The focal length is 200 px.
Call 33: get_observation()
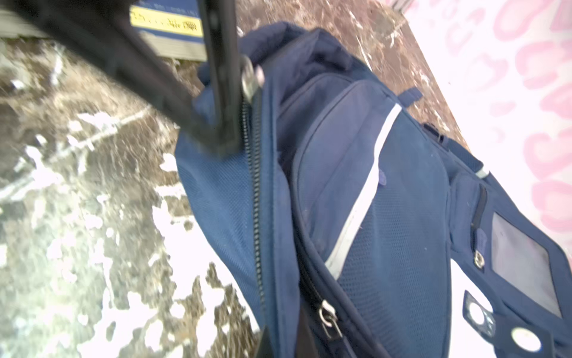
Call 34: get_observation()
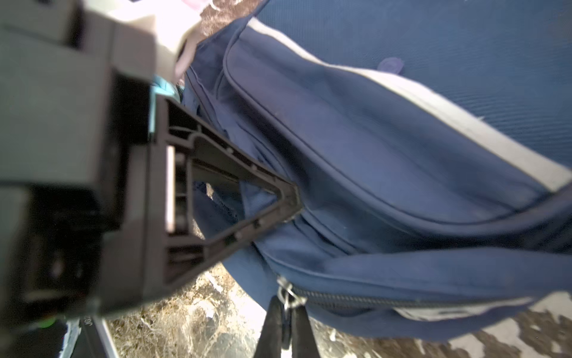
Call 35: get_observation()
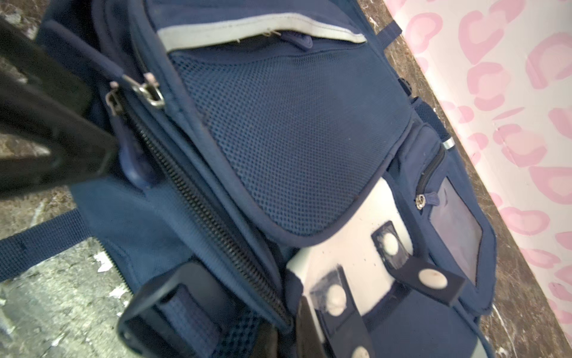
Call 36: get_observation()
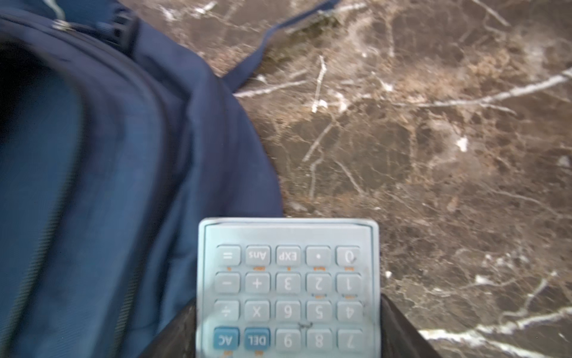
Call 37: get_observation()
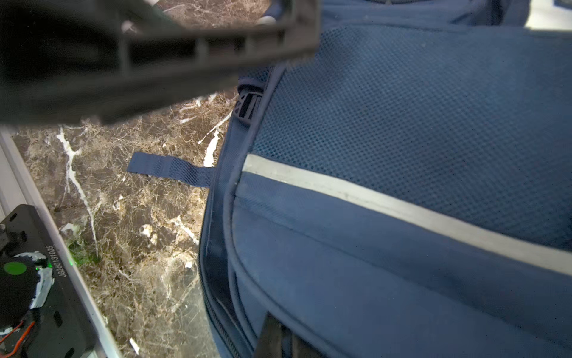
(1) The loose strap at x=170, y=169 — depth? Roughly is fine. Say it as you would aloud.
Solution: twenty-three centimetres
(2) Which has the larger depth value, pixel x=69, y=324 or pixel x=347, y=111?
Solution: pixel x=69, y=324
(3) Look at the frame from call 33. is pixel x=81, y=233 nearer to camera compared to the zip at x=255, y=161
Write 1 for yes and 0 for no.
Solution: 0
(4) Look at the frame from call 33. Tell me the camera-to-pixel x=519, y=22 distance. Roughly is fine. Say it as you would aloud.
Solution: thirty-six centimetres
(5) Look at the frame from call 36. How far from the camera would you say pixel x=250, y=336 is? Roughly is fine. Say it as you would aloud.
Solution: eight centimetres
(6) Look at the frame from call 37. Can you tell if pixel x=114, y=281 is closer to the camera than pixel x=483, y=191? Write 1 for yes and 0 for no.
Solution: 0
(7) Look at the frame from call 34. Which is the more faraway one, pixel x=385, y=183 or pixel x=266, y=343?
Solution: pixel x=385, y=183
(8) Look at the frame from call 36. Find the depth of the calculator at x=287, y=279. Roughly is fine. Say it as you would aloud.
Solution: eight centimetres
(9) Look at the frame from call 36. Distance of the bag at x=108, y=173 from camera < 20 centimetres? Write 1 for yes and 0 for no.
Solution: 1
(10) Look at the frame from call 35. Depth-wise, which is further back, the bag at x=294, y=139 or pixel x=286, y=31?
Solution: pixel x=286, y=31
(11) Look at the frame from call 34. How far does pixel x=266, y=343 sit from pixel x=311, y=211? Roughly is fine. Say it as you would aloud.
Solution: six centimetres
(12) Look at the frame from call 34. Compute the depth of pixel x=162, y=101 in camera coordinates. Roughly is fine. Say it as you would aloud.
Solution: seven centimetres
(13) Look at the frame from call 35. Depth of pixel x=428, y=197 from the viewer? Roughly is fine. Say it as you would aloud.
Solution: twenty centimetres
